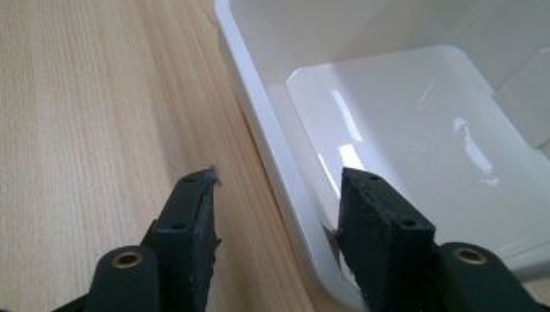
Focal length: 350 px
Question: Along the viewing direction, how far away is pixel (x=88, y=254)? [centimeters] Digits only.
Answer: 13.5

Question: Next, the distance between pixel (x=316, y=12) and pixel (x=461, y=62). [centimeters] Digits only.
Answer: 10.6

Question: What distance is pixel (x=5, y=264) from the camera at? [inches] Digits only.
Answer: 5.0

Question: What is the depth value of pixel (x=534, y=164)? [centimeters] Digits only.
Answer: 20.0

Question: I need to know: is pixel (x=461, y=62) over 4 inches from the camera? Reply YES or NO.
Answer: YES

